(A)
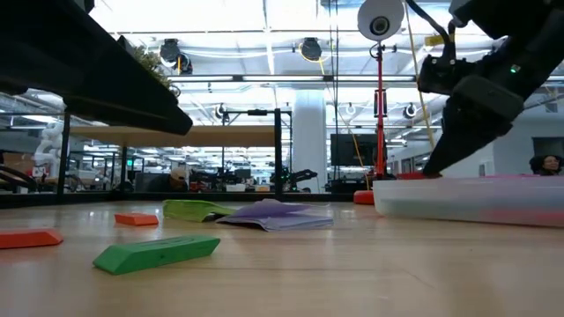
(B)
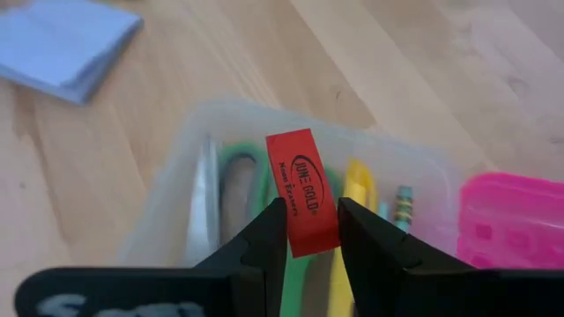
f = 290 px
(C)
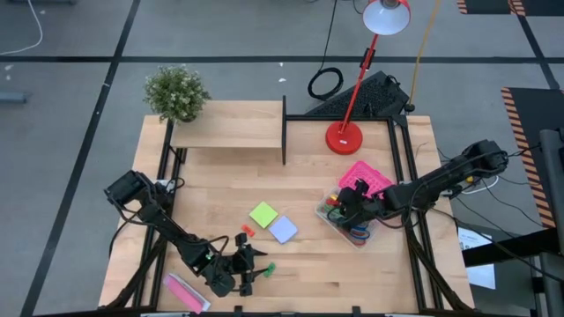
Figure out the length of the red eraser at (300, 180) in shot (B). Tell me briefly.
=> 4.9 cm.
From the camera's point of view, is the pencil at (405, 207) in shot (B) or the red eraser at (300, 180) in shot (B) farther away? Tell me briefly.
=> the pencil
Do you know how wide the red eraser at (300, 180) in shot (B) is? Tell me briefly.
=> Approximately 1.8 cm.
